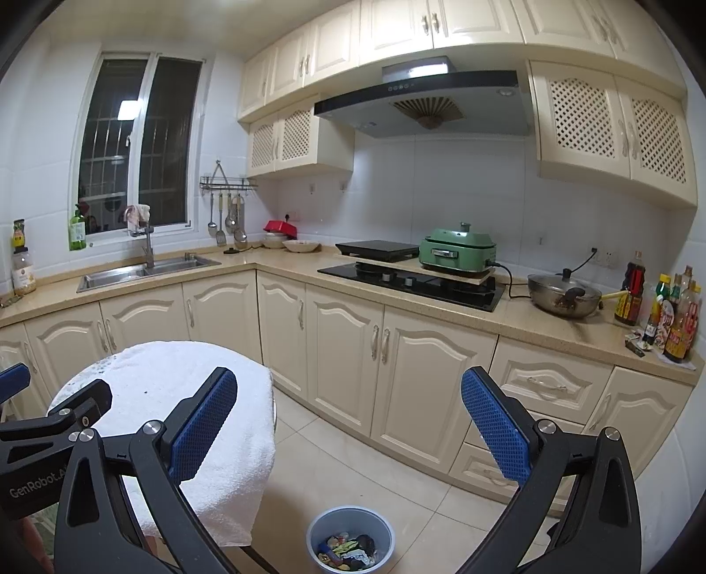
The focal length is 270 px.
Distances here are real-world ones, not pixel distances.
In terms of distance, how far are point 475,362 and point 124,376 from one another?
0.958 meters

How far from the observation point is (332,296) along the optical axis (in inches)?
42.60

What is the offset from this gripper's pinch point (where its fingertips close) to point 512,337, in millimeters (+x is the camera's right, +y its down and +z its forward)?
(462, 96, 527)

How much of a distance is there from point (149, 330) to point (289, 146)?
4.114 ft

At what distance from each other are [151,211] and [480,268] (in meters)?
1.867

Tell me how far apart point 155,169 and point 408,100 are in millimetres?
1585

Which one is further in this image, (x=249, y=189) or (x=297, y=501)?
(x=249, y=189)

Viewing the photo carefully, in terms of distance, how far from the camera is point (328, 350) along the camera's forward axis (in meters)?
1.165

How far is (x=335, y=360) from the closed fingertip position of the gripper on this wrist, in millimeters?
1057

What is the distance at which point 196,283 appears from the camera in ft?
3.766

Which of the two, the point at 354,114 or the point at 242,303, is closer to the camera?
the point at 354,114

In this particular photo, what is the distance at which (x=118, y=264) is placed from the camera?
1182mm

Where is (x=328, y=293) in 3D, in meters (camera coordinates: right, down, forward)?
(-0.077, 0.016, 1.095)

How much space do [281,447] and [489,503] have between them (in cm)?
97.8

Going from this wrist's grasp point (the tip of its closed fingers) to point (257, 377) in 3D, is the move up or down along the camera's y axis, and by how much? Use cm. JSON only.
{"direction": "down", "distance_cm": 14.8}

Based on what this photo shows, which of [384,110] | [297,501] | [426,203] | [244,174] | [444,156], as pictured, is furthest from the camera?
[244,174]

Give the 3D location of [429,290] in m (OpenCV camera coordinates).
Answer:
(0.294, 0.001, 0.954)

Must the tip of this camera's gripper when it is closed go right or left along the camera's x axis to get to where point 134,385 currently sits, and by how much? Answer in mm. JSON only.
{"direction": "left", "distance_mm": 466}

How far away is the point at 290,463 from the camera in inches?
40.11

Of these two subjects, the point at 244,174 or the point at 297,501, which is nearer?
the point at 297,501

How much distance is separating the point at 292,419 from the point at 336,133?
1.585 m

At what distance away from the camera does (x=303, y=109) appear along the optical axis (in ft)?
4.301

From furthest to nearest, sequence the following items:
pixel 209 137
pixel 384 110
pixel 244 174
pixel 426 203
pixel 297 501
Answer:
pixel 244 174 → pixel 209 137 → pixel 426 203 → pixel 384 110 → pixel 297 501

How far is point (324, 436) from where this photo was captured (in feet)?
3.947

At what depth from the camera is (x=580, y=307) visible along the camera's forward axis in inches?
26.03

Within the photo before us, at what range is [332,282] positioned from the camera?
3.474ft

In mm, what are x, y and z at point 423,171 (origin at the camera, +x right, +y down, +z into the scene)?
(391, -603, 1269)
